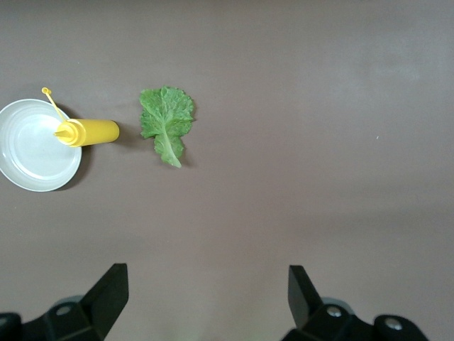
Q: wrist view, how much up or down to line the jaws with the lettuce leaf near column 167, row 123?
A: Up: 11.2 cm
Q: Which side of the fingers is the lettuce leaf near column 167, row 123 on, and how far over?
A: Left: 11.3 cm
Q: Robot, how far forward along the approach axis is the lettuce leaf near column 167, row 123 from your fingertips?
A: 41.8 cm
